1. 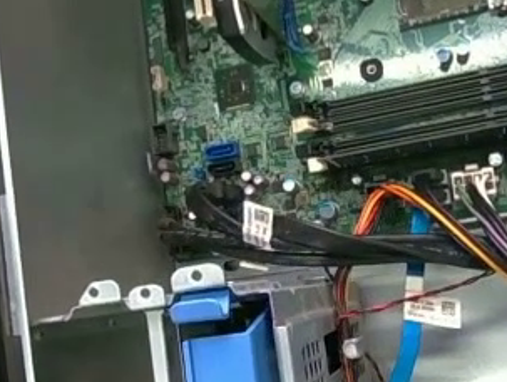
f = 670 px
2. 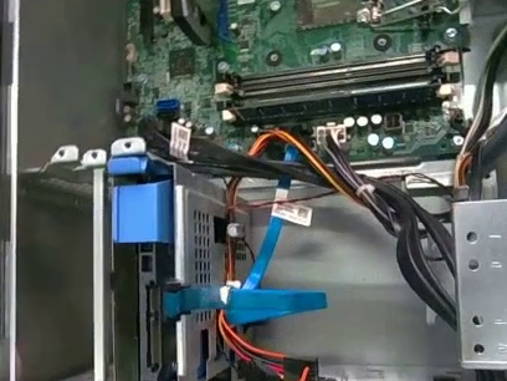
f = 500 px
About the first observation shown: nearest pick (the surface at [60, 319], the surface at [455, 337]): The surface at [60, 319]
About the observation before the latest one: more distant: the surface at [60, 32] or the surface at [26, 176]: The surface at [60, 32]
